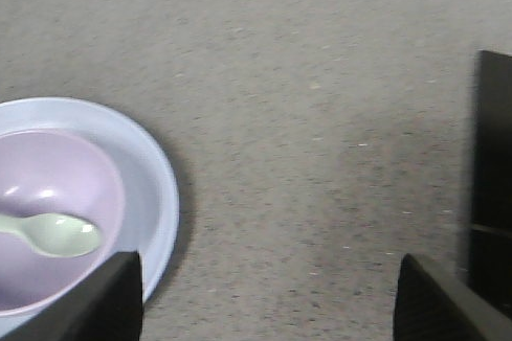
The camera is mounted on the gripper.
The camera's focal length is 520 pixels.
Question: Hit the mint-green spoon located at <58, 235> from its left side, as seen in the image: would it move toward the picture's middle?
Answer: yes

Question: Laying a cloth over one half of the frame, right or left, which half leaves the mint-green spoon located at <58, 235> uncovered?
Answer: right

